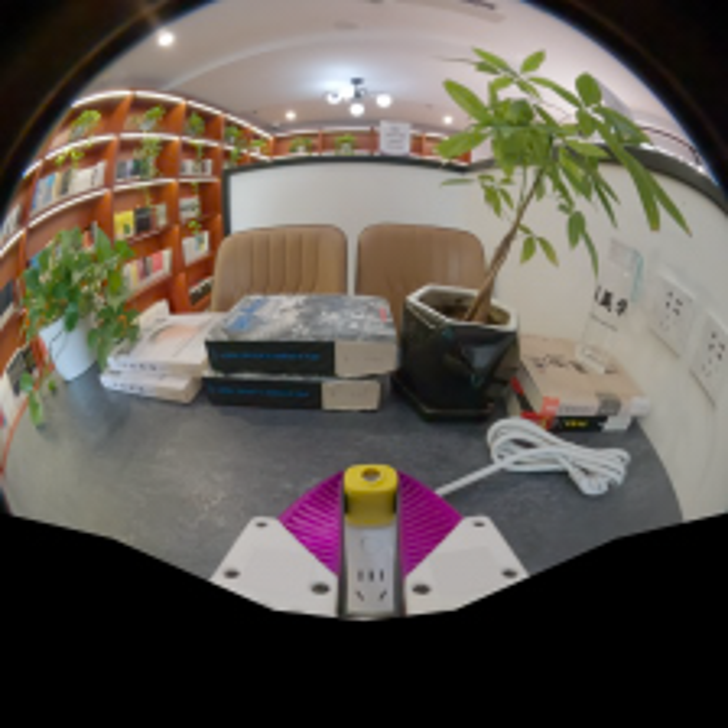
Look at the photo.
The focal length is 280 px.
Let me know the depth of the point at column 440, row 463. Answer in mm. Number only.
250
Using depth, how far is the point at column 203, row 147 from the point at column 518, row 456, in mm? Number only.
3347
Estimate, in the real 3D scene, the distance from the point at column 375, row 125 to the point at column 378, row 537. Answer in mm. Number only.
4798
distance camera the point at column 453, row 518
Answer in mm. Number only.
98
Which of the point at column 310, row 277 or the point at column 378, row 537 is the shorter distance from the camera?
point at column 378, row 537
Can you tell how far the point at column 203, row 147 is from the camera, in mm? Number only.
1865
